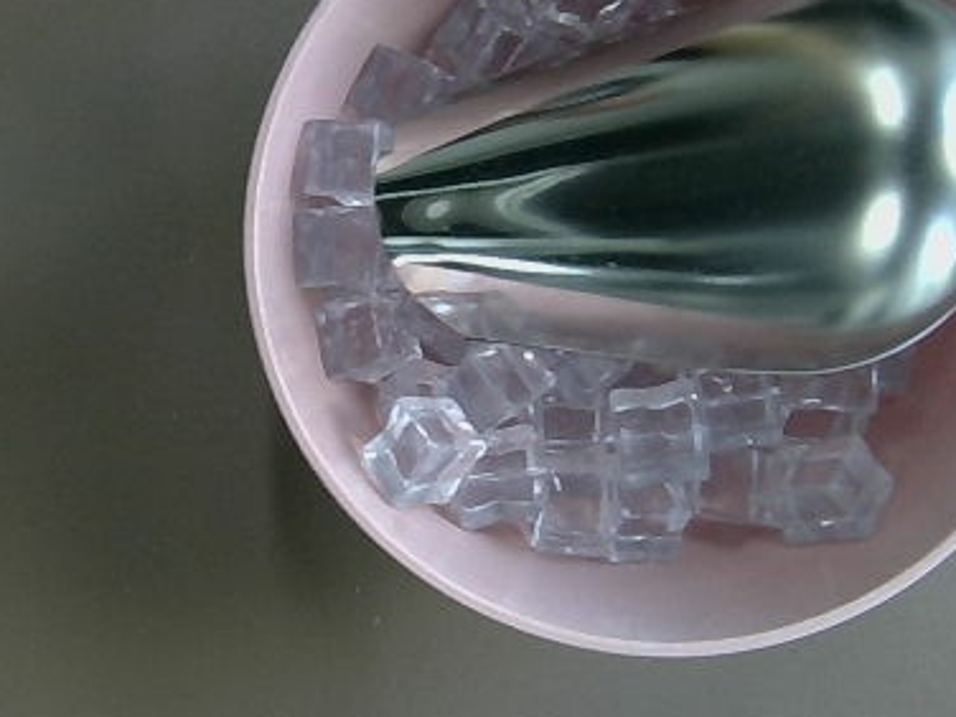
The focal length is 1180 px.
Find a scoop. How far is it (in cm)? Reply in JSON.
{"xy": [781, 179], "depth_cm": 26.5}
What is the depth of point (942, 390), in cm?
30.9
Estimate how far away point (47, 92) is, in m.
0.386
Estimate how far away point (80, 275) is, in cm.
38.5
